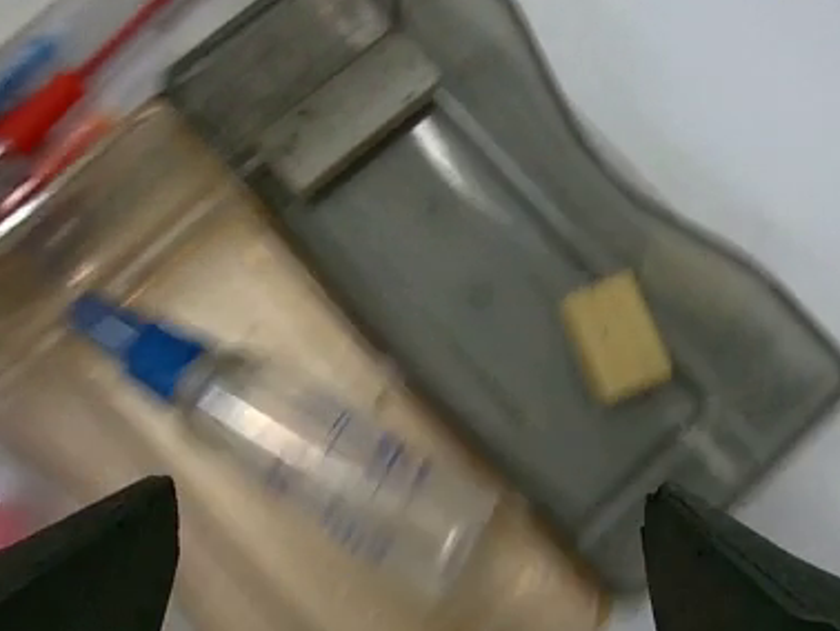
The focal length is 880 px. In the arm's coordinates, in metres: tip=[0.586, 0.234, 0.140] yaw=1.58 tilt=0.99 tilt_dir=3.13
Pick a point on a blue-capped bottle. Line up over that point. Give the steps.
Blue-capped bottle: pixel (405, 512)
Going straight down, the gripper lands at: (410, 498)
Error right in the picture ≈ -0.001 m
Error up in the picture ≈ -0.004 m
Picture right, in the arm's axes = (cos(yaw), sin(yaw)) = (cos(1.58), sin(1.58)) = (-0.009, 1.000)
Picture up, in the arm's axes = (-sin(yaw), cos(yaw)) = (-1.000, -0.009)
Move = error right × picture right + error up × picture up = -0.001 × (-0.009, 1.000) + (-0.004) × (-1.000, -0.009) = (0.004, -0.001) m
Goal = tip + move = (0.586, 0.234) + (0.004, -0.001) = (0.590, 0.233) m
Distance to move = √(0.004² + (-0.001)²) = 0.004 m
Lined up before the move (within 0.02 m)? 0.004 < 0.02, so yes
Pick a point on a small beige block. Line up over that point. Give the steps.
Small beige block: pixel (623, 352)
Going straight down, the gripper lands at: (410, 498)
Error right in the picture ≈ 0.059 m
Error up in the picture ≈ 0.041 m
Picture right, in the arm's axes = (cos(yaw), sin(yaw)) = (cos(1.58), sin(1.58)) = (-0.009, 1.000)
Picture up, in the arm's axes = (-sin(yaw), cos(yaw)) = (-1.000, -0.009)
Move = error right × picture right + error up × picture up = 0.059 × (-0.009, 1.000) + 0.041 × (-1.000, -0.009) = (-0.042, 0.059) m
Goal = tip + move = (0.586, 0.234) + (-0.042, 0.059) = (0.544, 0.293) m
Distance to move = √((-0.042)² + 0.059²) = 0.072 m
Lined up before the move (within 0.02 m)? 0.072 ≥ 0.02, so no
